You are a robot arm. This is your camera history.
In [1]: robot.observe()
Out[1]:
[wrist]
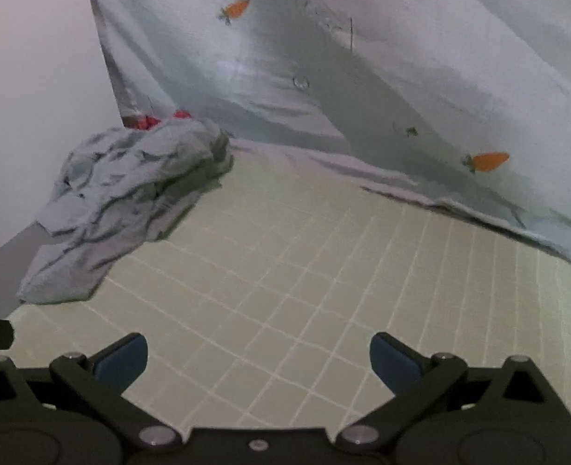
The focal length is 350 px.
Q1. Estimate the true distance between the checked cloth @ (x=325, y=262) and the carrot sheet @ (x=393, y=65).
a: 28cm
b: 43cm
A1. a

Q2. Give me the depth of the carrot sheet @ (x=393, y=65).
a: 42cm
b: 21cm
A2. a

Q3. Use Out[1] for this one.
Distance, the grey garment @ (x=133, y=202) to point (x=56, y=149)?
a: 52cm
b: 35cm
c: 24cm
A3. c

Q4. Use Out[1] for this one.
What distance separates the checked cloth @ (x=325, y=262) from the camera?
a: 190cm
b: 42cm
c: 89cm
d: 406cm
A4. b

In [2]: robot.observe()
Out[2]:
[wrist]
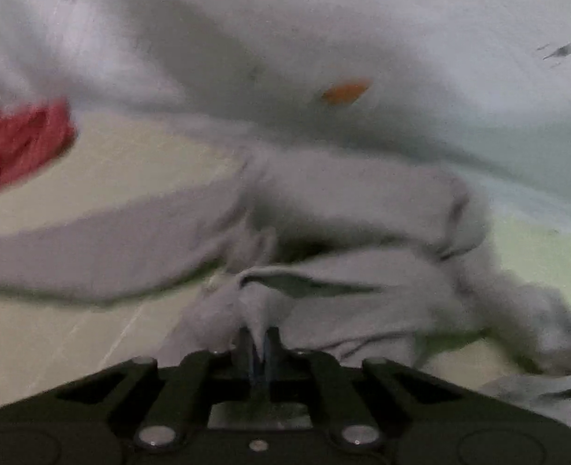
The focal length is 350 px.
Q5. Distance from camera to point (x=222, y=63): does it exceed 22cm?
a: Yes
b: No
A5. a

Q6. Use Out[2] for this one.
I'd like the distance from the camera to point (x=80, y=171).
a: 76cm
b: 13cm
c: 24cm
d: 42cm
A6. d

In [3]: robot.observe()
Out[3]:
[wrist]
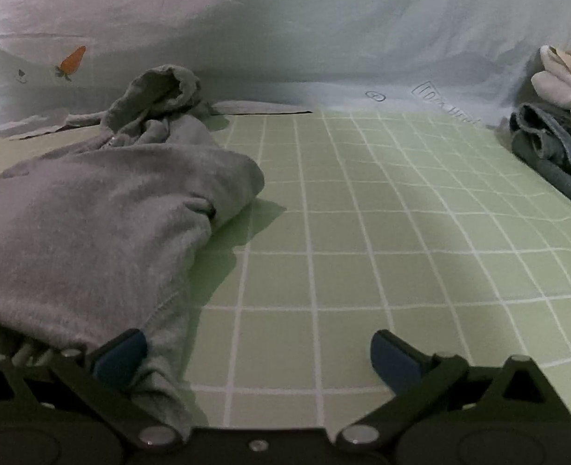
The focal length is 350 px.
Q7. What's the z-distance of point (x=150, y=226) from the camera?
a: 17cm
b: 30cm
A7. a

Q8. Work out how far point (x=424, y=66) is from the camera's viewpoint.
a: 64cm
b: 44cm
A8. b

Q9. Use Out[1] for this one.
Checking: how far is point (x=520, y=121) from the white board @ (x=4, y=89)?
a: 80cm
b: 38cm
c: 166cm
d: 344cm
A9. a

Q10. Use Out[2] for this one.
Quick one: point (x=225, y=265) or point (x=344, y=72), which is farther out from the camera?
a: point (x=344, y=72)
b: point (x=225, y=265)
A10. a

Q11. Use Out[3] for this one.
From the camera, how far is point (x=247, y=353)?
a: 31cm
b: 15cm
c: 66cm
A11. b

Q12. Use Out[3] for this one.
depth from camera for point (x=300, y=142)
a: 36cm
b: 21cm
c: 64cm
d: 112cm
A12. a

